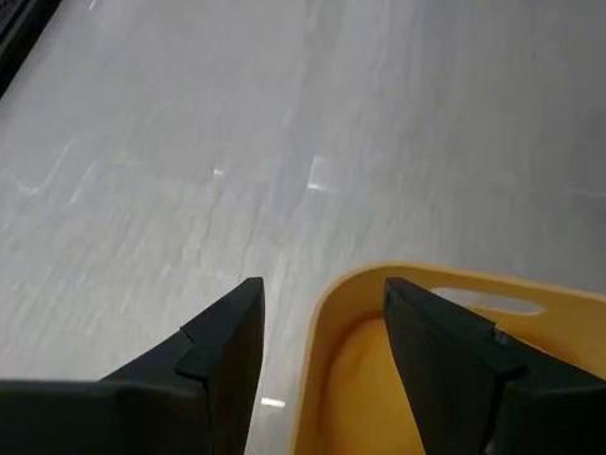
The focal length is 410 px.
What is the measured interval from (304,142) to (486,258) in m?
0.143

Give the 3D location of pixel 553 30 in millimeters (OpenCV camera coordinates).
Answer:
(201, -158, 334)

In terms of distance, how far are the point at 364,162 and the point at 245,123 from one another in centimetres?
9.3

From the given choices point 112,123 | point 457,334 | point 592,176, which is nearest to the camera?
point 457,334

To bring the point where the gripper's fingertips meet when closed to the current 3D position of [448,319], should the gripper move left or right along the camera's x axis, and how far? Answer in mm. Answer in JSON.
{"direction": "right", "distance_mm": 22}

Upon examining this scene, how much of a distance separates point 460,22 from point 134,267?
1.043 ft

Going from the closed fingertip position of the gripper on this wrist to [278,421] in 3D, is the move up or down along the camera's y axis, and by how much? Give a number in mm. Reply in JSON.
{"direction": "down", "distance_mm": 85}

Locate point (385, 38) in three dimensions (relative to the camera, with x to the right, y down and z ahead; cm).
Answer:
(6.7, -15.4, 33.5)

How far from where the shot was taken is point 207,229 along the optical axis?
26.8 centimetres

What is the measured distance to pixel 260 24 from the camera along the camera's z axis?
346 mm

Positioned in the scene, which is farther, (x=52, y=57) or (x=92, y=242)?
(x=52, y=57)

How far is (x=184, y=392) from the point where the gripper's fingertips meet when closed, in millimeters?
63

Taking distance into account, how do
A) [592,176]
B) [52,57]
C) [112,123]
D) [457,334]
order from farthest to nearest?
[52,57] > [112,123] > [592,176] > [457,334]

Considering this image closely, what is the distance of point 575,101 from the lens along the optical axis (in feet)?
0.997

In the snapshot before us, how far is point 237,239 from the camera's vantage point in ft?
0.867

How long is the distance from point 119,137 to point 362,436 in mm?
260

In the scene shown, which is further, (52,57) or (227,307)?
(52,57)

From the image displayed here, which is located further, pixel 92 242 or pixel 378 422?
pixel 92 242

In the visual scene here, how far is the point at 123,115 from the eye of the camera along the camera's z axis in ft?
1.017

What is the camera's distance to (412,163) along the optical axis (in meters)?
0.285

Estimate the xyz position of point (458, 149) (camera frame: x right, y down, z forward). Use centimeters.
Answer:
(10.8, -5.4, 28.8)

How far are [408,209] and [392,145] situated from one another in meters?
0.050

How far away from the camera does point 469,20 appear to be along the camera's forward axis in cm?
34.1

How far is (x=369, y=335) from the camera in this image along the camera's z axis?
194 mm

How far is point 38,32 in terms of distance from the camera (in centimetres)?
35.2

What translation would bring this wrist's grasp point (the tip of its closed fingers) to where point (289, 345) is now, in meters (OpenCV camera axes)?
(-0.014, 0.048, 0.126)

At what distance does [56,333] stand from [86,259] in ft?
0.158
